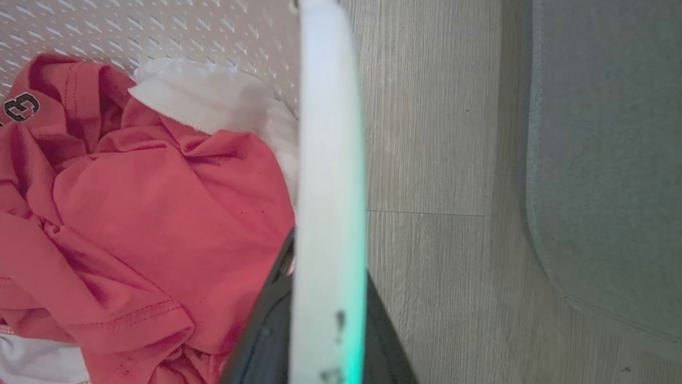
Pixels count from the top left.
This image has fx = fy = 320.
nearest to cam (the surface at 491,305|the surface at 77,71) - The surface at 77,71
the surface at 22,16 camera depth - 144 mm
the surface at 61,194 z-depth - 155 mm
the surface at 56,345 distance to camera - 165 mm
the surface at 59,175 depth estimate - 159 mm
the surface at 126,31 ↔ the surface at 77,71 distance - 43 mm
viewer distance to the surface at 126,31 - 157 mm
